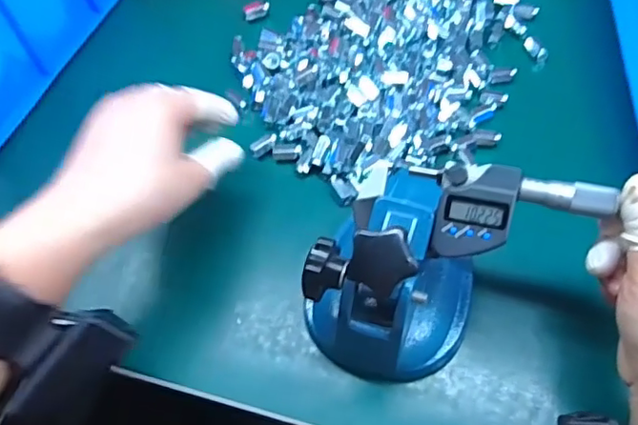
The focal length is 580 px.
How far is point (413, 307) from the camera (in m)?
0.291
